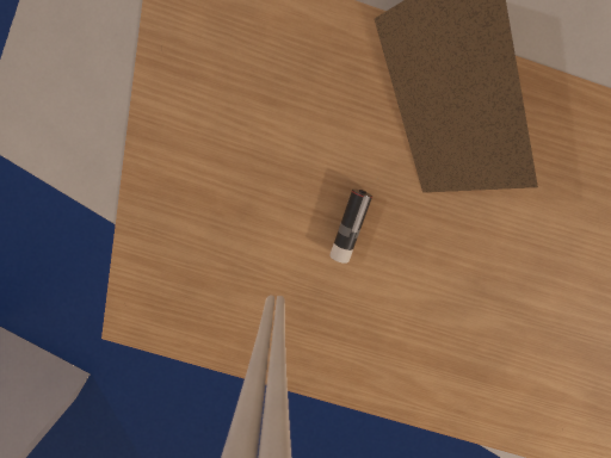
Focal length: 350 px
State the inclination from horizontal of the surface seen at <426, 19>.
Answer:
about 49°
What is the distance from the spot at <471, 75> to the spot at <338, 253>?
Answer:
about 13cm
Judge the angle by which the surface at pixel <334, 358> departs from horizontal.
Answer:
about 0°
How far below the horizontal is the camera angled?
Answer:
about 70°
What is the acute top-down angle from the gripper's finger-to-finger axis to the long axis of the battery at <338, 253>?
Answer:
about 75°
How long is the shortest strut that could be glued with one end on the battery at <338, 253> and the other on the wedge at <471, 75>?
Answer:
about 3cm
